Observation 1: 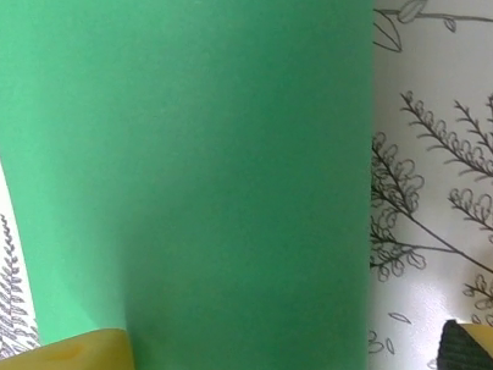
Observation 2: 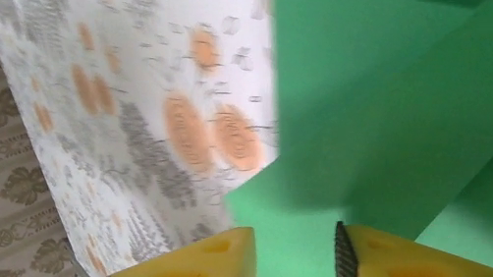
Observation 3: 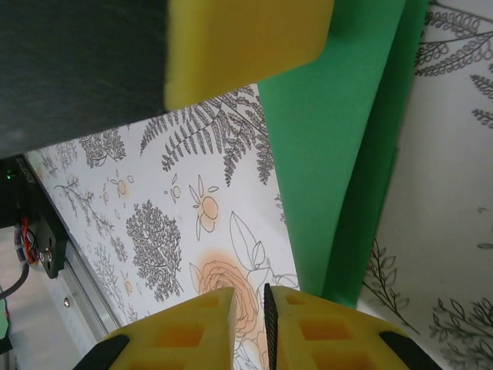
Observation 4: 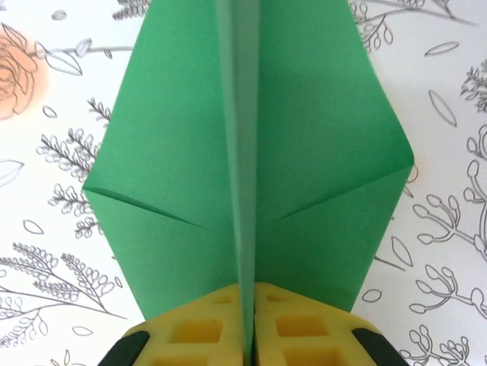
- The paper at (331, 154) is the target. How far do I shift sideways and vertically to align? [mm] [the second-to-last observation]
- 23 millimetres to the right, then 42 millimetres up
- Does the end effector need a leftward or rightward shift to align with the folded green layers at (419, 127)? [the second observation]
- Right
